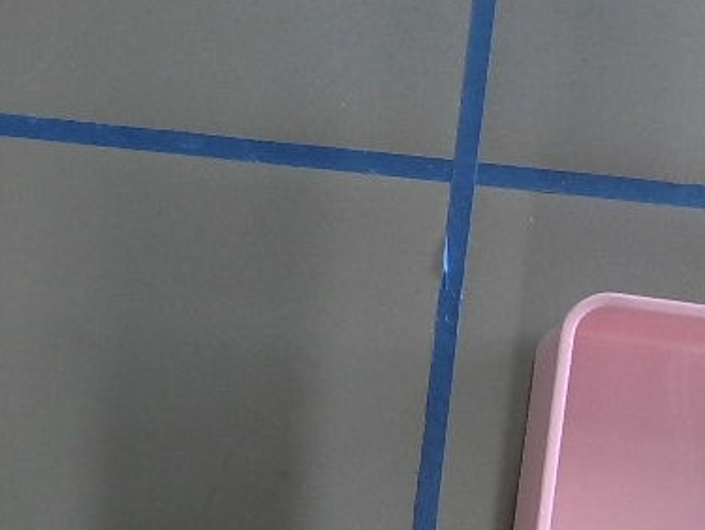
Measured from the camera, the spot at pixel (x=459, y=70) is 15in away.
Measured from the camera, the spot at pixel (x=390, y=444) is 15in away.
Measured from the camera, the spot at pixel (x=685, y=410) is 14in away.
